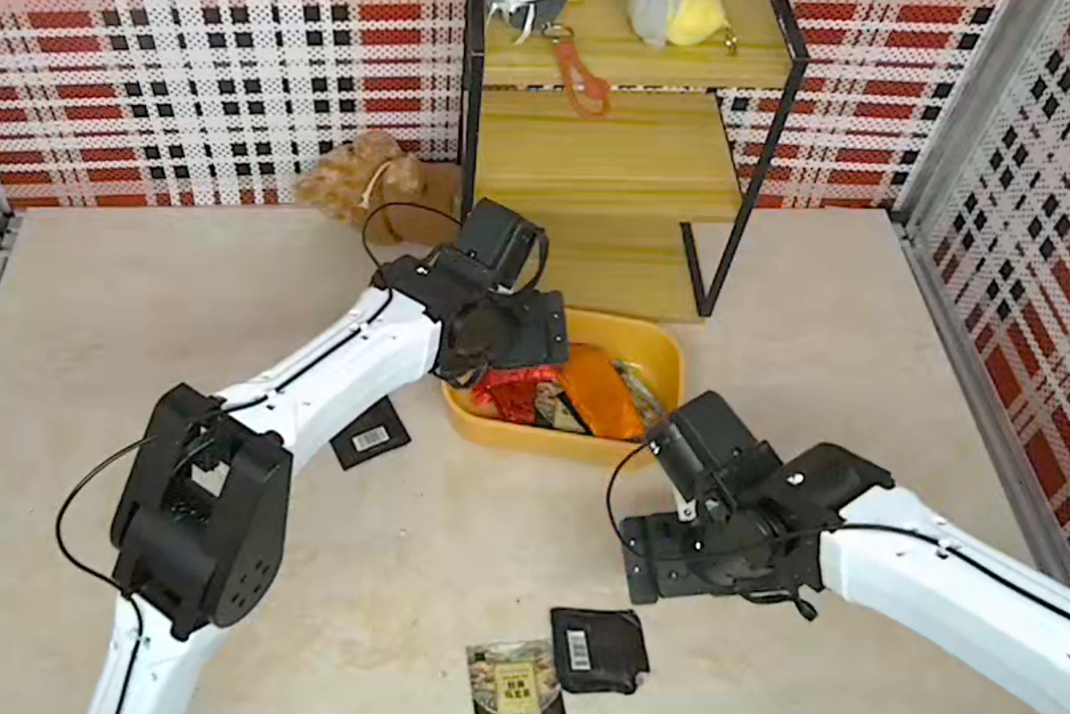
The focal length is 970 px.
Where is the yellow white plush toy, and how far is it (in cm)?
(666, 11), 86.6 cm
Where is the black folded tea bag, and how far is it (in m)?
(600, 649), 0.882 m
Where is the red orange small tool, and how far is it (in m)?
(589, 95), 0.862 m
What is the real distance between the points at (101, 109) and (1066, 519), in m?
1.164
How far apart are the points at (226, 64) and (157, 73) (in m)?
0.083
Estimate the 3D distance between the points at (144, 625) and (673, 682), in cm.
50.2
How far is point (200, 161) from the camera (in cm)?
124.7
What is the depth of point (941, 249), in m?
1.244
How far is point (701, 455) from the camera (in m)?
0.678
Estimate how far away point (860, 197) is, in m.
1.259
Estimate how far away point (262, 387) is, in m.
0.613
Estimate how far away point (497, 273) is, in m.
0.778
